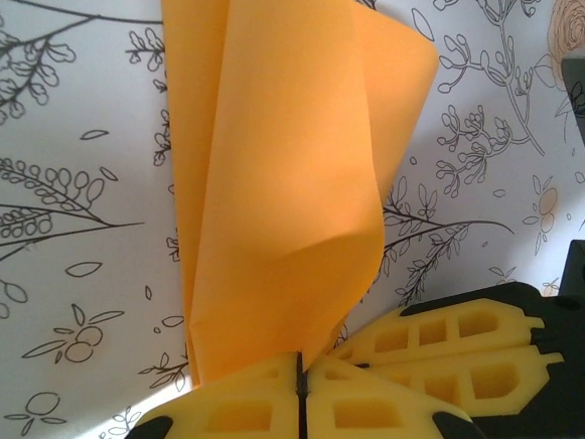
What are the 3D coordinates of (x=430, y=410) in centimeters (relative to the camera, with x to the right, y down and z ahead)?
(2.2, 3.1, 6.2)

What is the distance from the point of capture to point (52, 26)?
0.229 ft

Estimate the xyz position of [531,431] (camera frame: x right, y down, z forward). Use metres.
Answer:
(0.044, 0.039, 0.071)

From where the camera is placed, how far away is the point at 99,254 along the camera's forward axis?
82 millimetres

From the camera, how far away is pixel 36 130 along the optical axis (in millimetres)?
72

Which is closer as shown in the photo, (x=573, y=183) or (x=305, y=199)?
(x=305, y=199)

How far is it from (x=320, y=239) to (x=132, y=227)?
48 mm

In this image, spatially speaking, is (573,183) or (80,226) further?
(573,183)

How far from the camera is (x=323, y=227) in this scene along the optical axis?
4.22 inches

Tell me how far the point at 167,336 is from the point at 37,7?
2.78 inches

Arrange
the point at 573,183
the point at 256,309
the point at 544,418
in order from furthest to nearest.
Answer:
the point at 573,183 → the point at 256,309 → the point at 544,418

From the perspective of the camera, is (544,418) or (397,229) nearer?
(544,418)

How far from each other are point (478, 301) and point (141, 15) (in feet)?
0.354

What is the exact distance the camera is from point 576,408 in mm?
72

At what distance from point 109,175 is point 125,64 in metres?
0.022

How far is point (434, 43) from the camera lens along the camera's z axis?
0.374ft

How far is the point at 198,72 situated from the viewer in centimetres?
8.5

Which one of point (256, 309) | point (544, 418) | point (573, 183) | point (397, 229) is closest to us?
point (544, 418)

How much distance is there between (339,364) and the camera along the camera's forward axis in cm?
8.0

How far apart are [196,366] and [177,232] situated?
0.035m

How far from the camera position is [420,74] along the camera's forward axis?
11.5cm

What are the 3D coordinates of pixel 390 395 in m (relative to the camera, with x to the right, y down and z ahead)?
(0.017, 0.031, 0.068)
